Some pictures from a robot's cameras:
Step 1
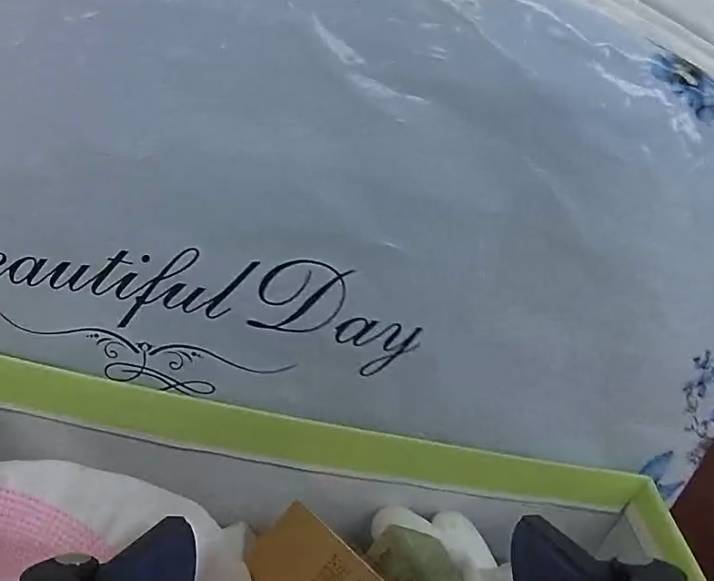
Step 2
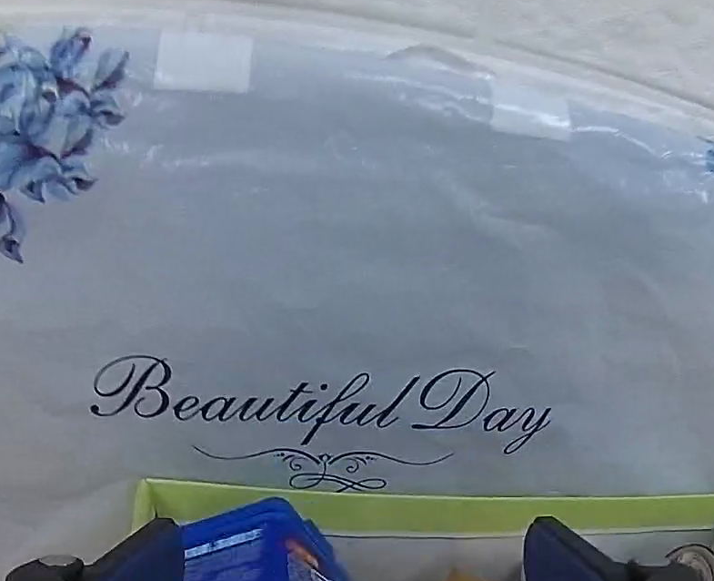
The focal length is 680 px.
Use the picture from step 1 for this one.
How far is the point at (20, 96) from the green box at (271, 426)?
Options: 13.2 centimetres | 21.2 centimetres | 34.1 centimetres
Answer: 13.2 centimetres
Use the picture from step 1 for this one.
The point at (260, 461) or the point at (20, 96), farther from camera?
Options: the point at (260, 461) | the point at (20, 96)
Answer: the point at (260, 461)
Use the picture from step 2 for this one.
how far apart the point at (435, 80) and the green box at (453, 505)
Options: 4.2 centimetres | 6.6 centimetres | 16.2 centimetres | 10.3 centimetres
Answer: 16.2 centimetres
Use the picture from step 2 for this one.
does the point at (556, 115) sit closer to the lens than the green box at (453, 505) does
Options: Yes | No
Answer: Yes
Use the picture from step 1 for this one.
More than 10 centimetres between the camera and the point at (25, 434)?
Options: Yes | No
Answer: Yes
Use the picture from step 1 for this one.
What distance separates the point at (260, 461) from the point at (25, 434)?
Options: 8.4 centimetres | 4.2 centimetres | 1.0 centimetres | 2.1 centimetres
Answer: 8.4 centimetres
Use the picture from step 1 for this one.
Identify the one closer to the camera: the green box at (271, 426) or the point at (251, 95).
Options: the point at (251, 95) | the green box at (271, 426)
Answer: the point at (251, 95)
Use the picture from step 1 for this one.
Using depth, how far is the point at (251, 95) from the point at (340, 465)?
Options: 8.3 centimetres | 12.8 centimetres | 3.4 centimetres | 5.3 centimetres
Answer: 12.8 centimetres
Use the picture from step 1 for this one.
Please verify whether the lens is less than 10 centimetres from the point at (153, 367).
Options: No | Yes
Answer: No
